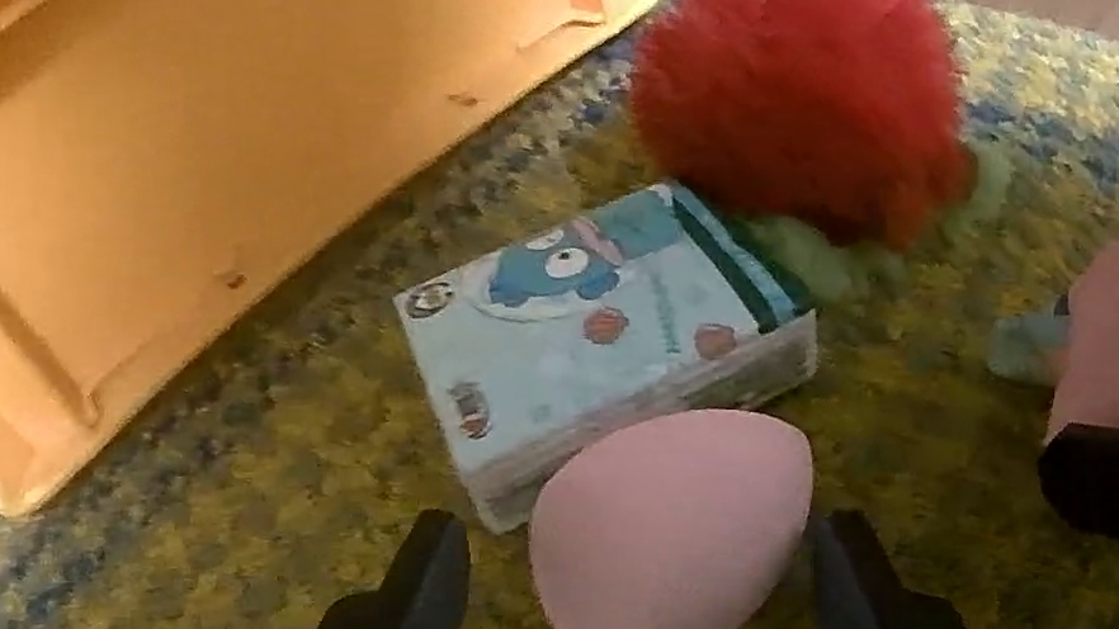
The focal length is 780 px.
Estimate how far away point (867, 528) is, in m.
0.101
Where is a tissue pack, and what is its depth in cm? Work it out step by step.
Location: (600, 353)
Opposite edges: (438, 420), (762, 259)
Span in the image = √((762 - 438)² + (420 - 259)²) = 362 px
Physical span ≈ 6.6 cm
Depth = focal length · physical span / span in the image = 780 · 6.6 / 362 = 14.2 cm
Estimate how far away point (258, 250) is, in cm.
20.1
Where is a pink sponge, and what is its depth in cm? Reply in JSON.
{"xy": [662, 557], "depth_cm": 10.6}
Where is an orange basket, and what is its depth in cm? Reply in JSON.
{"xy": [180, 75], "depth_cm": 16.3}
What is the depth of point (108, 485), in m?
0.168
